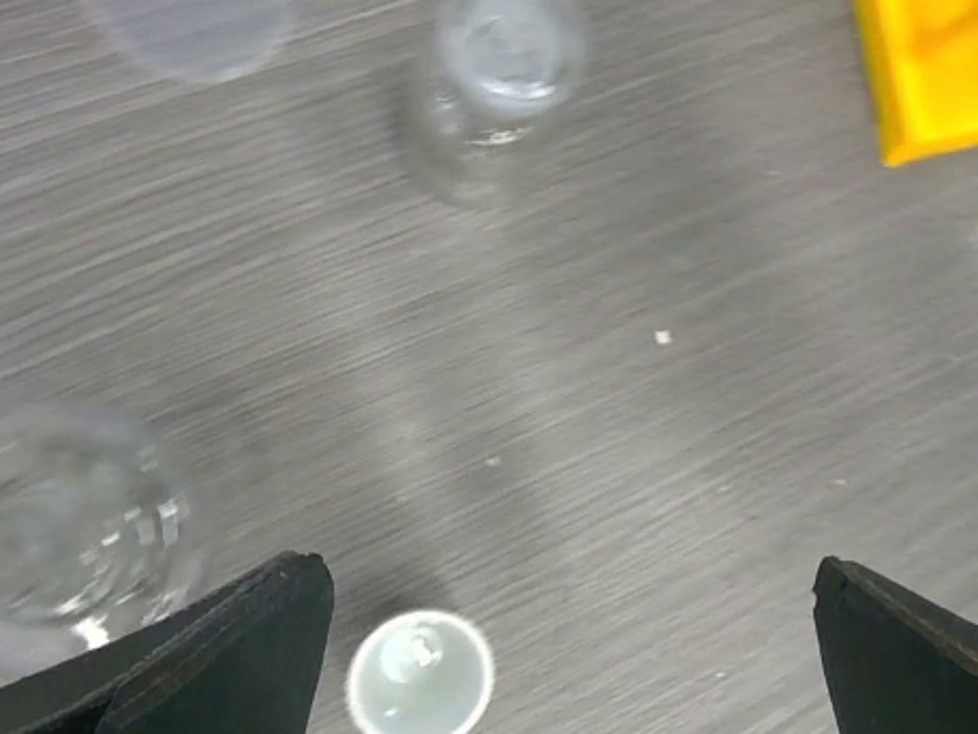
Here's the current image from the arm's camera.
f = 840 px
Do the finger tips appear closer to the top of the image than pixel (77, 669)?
yes
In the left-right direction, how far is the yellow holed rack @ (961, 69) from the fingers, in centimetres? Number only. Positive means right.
16
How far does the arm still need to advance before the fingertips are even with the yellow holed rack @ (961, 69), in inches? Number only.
10
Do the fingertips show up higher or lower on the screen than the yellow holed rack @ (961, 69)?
lower
